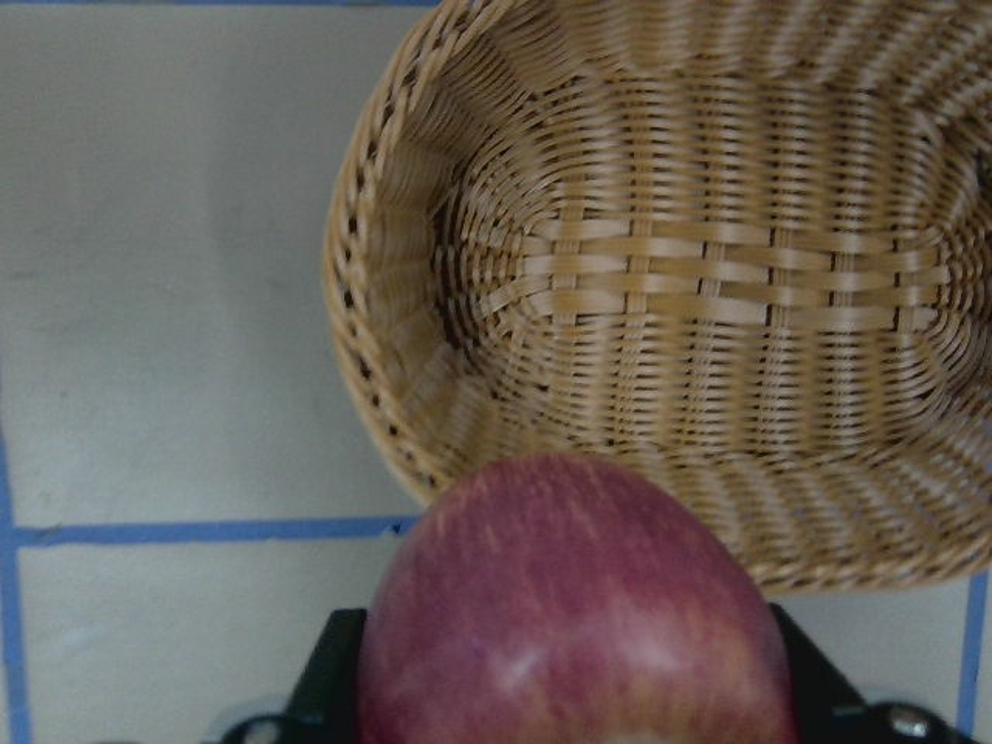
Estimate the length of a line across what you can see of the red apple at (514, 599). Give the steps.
Physical size ≈ 6.9 cm
Opposite edges: (375, 599), (761, 599)
Apparent size = 761 − 375 = 386 px
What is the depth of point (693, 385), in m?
0.331
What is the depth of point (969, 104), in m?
0.320
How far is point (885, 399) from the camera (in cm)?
34.1
